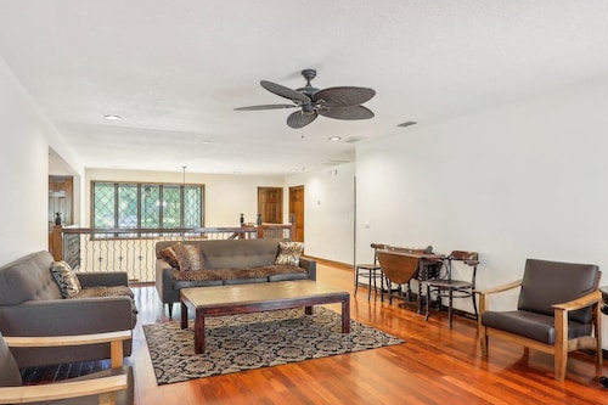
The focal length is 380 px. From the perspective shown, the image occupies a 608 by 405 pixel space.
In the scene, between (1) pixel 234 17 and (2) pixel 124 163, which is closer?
(1) pixel 234 17

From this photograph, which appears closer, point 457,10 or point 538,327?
point 457,10

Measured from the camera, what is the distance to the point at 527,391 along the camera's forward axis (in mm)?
2693

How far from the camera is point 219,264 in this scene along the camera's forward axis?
4987mm

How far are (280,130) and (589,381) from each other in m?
4.05

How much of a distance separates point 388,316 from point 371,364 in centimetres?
150

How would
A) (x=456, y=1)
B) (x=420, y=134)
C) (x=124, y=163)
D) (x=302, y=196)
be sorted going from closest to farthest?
(x=456, y=1) → (x=420, y=134) → (x=124, y=163) → (x=302, y=196)

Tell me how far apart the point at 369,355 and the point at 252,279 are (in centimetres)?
190

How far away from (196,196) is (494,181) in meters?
7.88

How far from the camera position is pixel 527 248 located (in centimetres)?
402

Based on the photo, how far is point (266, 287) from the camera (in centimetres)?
396

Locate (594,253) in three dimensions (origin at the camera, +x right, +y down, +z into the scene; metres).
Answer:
(2.52, 0.45, 3.51)

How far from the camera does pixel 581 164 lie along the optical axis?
11.9ft

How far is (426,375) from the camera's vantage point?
2.90 metres

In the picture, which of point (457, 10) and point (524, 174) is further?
point (524, 174)

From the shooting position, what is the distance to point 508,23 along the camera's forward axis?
243 centimetres

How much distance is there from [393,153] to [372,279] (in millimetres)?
1957

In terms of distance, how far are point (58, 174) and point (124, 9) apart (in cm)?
454

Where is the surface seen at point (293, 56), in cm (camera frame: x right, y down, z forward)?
(-9, -107, 278)

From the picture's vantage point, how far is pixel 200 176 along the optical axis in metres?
10.3

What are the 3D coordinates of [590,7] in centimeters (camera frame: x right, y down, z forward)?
(159, -109, 227)

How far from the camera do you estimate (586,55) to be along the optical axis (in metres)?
2.97

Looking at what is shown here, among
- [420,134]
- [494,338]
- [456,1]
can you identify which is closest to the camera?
[456,1]
